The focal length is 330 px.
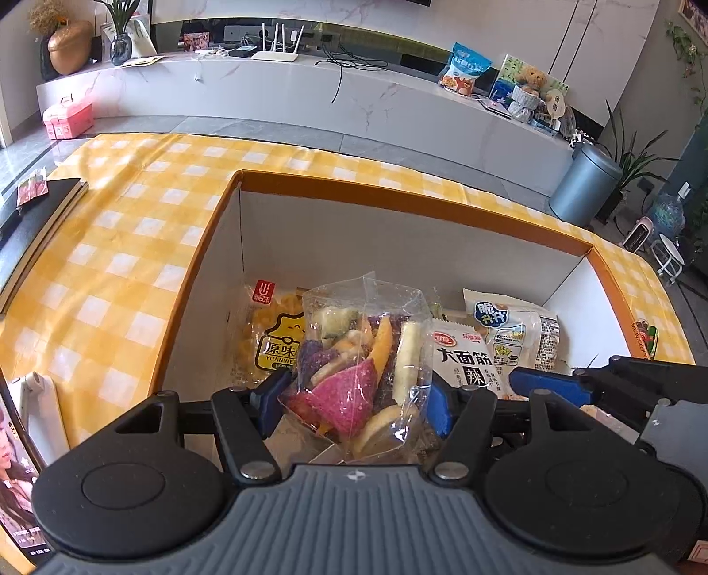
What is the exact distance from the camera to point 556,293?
10.84 inches

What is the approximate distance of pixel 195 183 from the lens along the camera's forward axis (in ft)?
1.141

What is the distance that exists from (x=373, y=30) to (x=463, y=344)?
1573 mm

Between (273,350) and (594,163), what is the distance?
1.564 m

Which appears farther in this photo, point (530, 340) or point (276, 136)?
point (276, 136)

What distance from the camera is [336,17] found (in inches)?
43.61

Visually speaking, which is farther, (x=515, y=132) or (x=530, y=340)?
(x=515, y=132)

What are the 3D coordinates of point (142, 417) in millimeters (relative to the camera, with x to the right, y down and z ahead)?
(-60, 34, 74)

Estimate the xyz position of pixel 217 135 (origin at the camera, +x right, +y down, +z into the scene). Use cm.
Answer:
(-58.4, -68.2, 119.3)

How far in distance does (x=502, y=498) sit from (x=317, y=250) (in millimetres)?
207

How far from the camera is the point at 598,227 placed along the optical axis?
1443 mm

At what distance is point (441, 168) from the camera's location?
134.4 cm

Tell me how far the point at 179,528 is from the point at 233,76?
157.8 cm

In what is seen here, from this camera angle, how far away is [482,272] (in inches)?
10.13

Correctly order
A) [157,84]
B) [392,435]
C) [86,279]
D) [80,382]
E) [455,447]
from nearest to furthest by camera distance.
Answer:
[455,447] < [392,435] < [80,382] < [86,279] < [157,84]

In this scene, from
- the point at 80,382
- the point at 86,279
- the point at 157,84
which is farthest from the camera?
the point at 157,84

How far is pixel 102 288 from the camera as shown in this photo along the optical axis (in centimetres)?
23.6

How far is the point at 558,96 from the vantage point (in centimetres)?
119.8

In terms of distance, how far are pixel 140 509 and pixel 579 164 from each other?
1701 mm

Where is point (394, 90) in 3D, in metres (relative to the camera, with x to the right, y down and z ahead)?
(0.160, -0.861, 1.185)

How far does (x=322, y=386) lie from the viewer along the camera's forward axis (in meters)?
0.122

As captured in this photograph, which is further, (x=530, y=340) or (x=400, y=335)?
(x=530, y=340)

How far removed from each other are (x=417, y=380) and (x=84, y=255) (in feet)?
1.093
